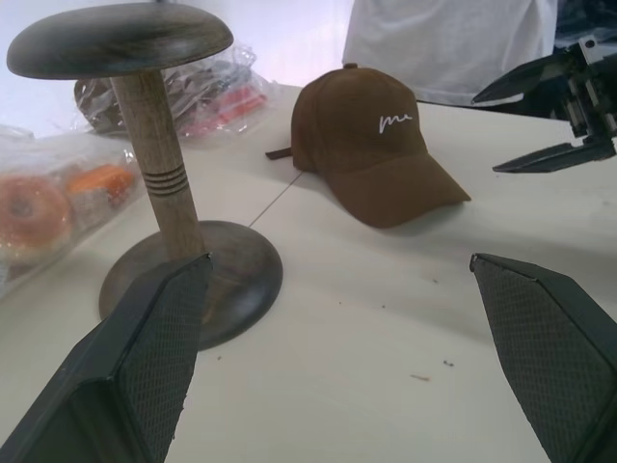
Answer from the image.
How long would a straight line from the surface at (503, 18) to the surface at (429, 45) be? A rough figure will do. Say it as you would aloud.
Fourteen centimetres.
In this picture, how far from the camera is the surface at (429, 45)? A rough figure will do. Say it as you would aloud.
Seventy-five centimetres.
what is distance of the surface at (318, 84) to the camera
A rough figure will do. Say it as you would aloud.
Forty-six centimetres.
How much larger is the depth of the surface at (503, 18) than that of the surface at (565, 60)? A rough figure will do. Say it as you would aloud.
Forty-three centimetres.
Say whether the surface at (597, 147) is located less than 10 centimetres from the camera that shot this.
No.
